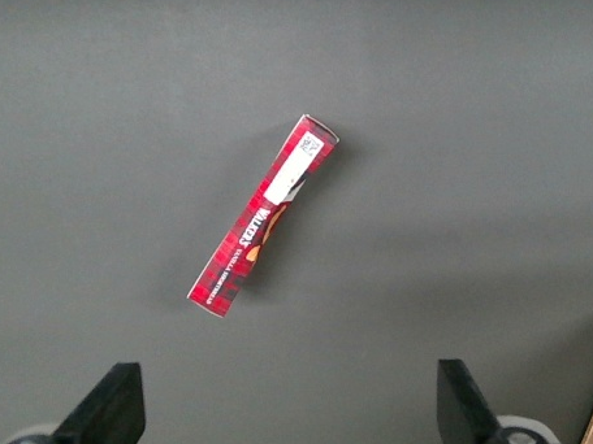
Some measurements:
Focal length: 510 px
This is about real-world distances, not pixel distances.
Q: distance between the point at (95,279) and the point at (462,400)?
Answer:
roughly 54cm
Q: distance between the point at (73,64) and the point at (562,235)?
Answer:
roughly 57cm
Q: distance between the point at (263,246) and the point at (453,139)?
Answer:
roughly 25cm
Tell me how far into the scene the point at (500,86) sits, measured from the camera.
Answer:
Somewhere near 53cm.
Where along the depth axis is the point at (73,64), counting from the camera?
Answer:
Around 54cm.
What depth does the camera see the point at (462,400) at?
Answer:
Maybe 12cm.
